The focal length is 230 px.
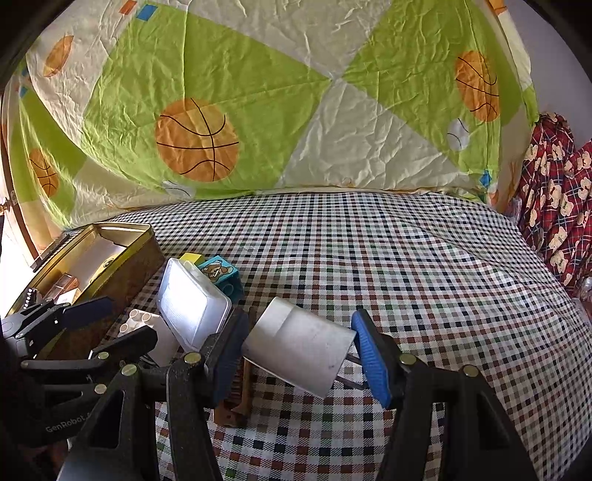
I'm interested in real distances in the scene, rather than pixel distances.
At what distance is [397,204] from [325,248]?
178 mm

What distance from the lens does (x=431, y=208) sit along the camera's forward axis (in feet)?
1.113

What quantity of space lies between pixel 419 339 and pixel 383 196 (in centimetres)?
28.2

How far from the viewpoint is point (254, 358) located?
0.096m

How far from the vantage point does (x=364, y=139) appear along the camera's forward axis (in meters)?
0.333

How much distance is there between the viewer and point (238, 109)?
0.974 ft

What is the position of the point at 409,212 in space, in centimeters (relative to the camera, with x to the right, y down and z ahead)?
(17.9, -6.8, 33.3)

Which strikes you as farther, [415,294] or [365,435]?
[415,294]

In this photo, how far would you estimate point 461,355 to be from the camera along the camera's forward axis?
14.0cm

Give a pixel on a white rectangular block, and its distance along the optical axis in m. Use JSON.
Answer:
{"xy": [300, 352], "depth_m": 0.097}

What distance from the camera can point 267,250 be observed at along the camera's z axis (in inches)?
10.79

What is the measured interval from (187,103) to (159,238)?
0.228m

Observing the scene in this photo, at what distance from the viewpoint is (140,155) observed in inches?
12.60

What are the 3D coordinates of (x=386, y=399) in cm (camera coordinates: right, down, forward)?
(3.0, 5.0, 6.3)

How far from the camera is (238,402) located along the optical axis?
11.7 cm

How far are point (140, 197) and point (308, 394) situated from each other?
0.491m

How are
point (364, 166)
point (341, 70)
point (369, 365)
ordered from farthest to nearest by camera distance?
1. point (364, 166)
2. point (341, 70)
3. point (369, 365)

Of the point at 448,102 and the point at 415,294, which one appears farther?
the point at 448,102

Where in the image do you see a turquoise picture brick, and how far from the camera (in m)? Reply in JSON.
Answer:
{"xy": [218, 275], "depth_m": 0.192}
